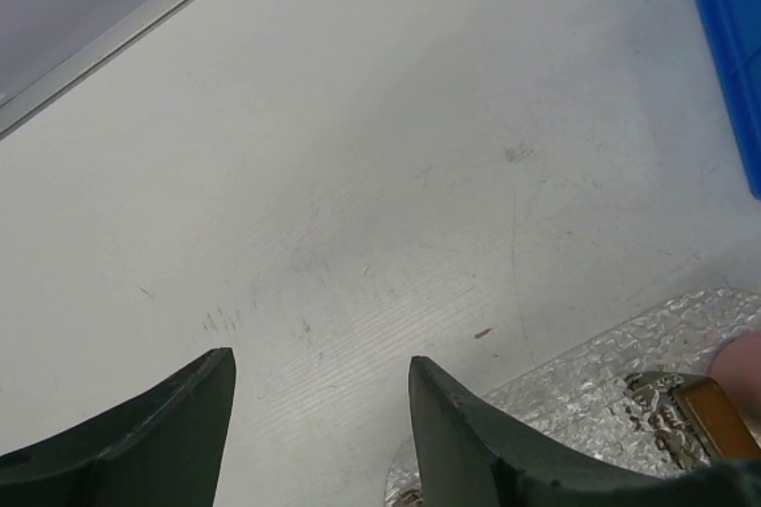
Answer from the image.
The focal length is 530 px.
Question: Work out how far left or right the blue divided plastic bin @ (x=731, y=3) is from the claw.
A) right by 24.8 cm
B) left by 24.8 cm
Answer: A

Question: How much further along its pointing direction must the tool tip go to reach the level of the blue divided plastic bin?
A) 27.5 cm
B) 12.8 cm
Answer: A

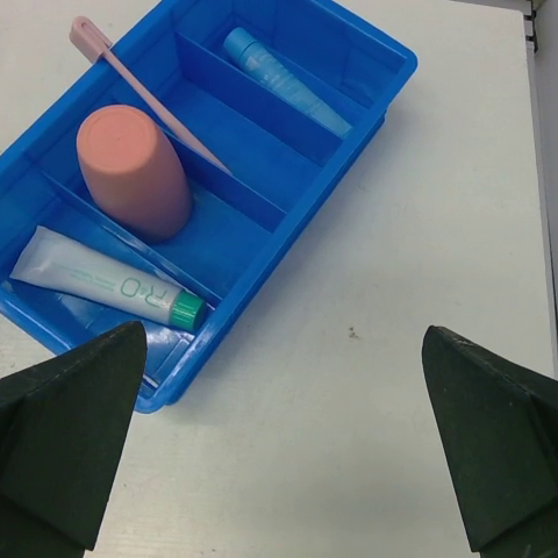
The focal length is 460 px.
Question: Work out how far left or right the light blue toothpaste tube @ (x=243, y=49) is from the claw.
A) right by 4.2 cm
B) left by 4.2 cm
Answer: B

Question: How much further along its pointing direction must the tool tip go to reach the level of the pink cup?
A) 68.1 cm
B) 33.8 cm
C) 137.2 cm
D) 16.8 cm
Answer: D

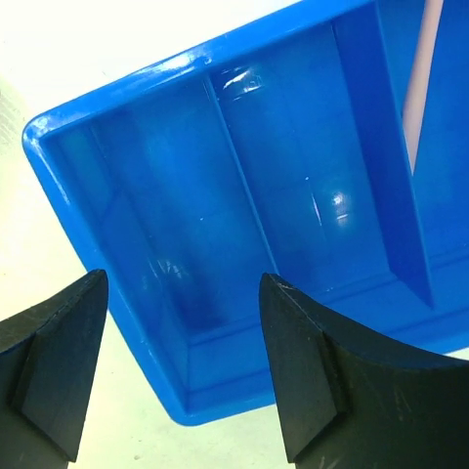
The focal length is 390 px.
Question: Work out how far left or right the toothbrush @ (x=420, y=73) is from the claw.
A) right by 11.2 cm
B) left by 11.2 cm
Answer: A

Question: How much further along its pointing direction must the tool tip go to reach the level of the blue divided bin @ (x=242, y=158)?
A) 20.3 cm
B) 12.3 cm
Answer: B

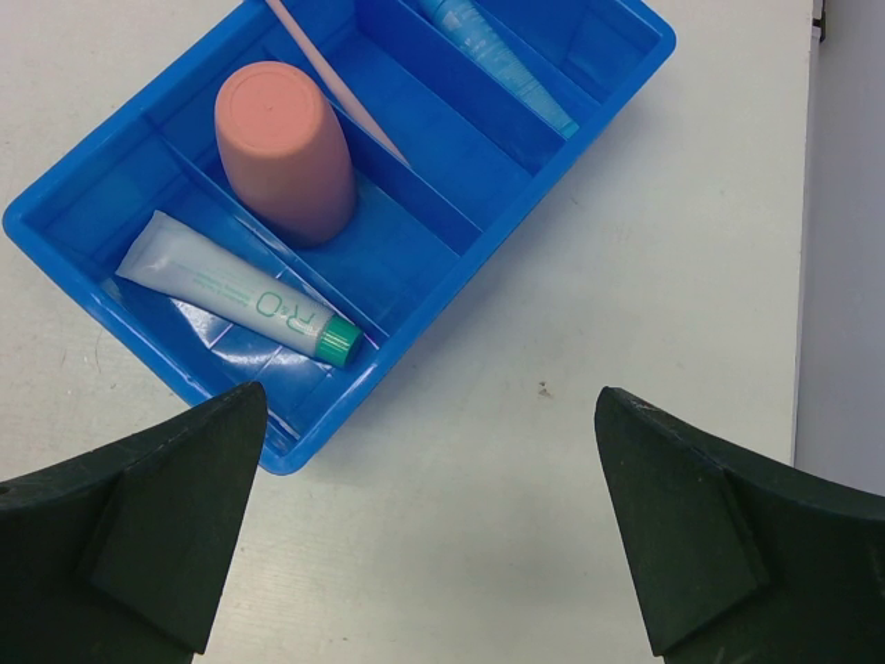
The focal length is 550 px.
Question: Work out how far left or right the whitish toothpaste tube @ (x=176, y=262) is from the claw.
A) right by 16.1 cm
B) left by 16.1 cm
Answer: B

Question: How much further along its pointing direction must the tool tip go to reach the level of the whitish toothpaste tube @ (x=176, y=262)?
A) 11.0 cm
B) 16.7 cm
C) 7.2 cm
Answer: B

